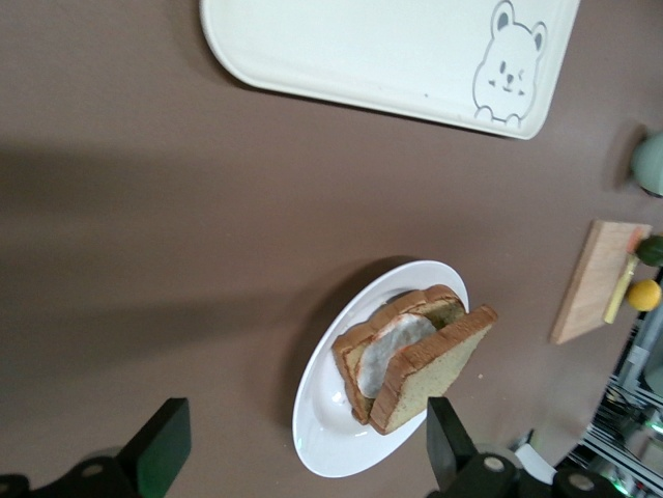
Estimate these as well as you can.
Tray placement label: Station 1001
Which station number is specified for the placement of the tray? The tray is to be placed at Station 1001.
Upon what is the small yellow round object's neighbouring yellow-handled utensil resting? A wooden board.
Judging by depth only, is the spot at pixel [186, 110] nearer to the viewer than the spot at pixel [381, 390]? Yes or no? yes
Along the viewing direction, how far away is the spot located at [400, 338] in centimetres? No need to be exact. 35
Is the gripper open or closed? The gripper is open.
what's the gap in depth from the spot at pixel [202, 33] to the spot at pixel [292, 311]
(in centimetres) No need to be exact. 10
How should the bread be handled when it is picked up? It should be grasped gently so that the soft slices are not crushed or torn.
